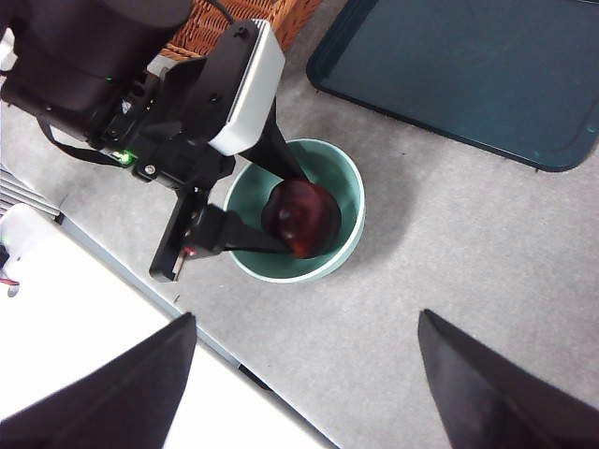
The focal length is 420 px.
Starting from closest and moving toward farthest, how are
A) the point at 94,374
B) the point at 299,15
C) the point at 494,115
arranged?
the point at 94,374 → the point at 494,115 → the point at 299,15

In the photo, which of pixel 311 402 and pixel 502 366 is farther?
pixel 311 402

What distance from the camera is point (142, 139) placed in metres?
0.235

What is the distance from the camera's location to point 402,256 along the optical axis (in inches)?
13.31

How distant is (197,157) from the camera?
0.257 m

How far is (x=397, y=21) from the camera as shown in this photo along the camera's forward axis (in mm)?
416

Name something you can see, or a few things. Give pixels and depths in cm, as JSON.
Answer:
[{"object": "tray", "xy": [468, 65], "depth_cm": 37.1}, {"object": "bowl", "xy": [348, 187], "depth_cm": 34.5}, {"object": "plum", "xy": [301, 218], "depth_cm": 31.8}]

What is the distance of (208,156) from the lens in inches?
10.24

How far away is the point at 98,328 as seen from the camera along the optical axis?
1.390ft

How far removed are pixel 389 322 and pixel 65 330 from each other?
1.102ft

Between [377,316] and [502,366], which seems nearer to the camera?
[502,366]

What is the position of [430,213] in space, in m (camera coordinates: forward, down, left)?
(0.342, -0.008, -0.100)

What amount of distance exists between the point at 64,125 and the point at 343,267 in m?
0.225

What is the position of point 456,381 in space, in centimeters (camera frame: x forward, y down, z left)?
(9.7, 3.6, -3.4)

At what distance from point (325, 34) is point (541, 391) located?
43.2 centimetres

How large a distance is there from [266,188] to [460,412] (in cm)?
30.4

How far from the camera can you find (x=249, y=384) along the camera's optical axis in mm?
350

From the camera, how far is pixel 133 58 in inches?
7.67
